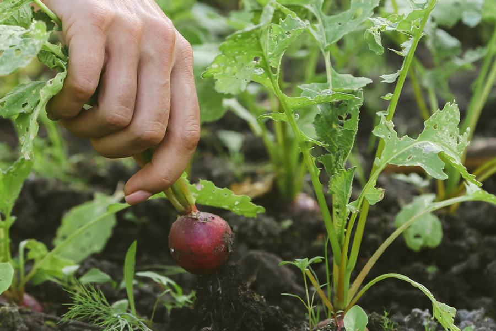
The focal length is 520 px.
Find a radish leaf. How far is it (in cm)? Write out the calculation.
Pixel: (224, 199)
Endpoints: (189, 186), (263, 212)
Size in pixels = sqrt((263 - 189)^2 + (212 - 186)^2) = 78 px
True size: about 5.3 cm
Distance from the camera = focal length * true size / size in pixels = 520 * 5.3 / 78 = 35.3 cm
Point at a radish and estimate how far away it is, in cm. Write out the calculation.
Pixel: (194, 230)
Endpoints: (148, 149), (217, 270)
Size in pixels = sqrt((217 - 148)^2 + (270 - 149)^2) = 139 px
True size: about 8.9 cm
Distance from the camera = focal length * true size / size in pixels = 520 * 8.9 / 139 = 33.3 cm
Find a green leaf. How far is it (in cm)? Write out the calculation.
Pixel: (427, 144)
Endpoints: (372, 132), (467, 144)
Size in pixels = sqrt((467 - 372)^2 + (144 - 132)^2) = 96 px
True size: about 5.7 cm
Distance from the camera = focal length * true size / size in pixels = 520 * 5.7 / 96 = 30.9 cm
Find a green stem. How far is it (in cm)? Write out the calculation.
Pixel: (310, 167)
Endpoints: (265, 58), (339, 259)
Size in pixels = sqrt((339 - 265)^2 + (259 - 58)^2) = 214 px
True size: about 13.4 cm
Distance from the camera = focal length * true size / size in pixels = 520 * 13.4 / 214 = 32.6 cm
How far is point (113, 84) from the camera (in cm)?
28.2
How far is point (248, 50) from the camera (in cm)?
28.2
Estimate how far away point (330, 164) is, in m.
0.337
